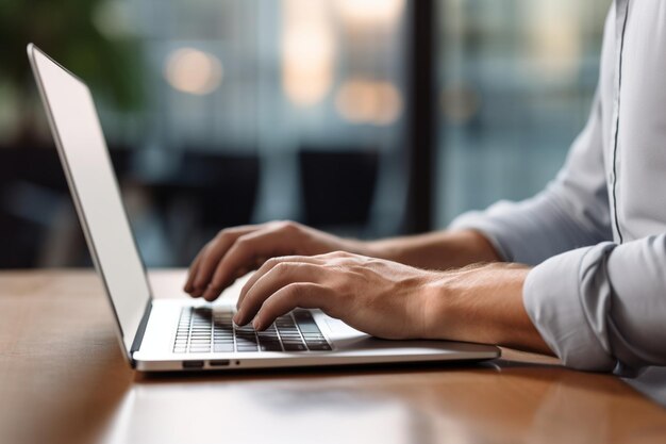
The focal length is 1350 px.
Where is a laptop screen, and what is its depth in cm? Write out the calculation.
Pixel: (95, 191)
Opposite edges: (33, 46), (129, 350)
Apparent span = √((129 − 33)² + (350 − 46)²) = 319 px
True span ≈ 22.4 cm
Distance = focal length × true span ÷ apparent span = 1350 × 22.4 ÷ 319 = 94.8 cm
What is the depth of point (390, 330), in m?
0.89
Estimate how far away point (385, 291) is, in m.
0.90
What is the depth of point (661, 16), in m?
0.98
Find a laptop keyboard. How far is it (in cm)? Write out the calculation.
Pixel: (246, 336)
Opposite edges: (177, 331), (325, 338)
Apparent span = √((325 − 177)² + (338 − 331)²) = 148 px
True span ≈ 10.0 cm
Distance = focal length × true span ÷ apparent span = 1350 × 10.0 ÷ 148 = 91.2 cm
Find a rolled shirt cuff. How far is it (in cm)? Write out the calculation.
Pixel: (570, 308)
Opposite edges: (559, 255), (586, 370)
Apparent span = √((586 − 559)² + (370 − 255)²) = 118 px
True span ≈ 7.4 cm
Distance = focal length × true span ÷ apparent span = 1350 × 7.4 ÷ 118 = 84.7 cm
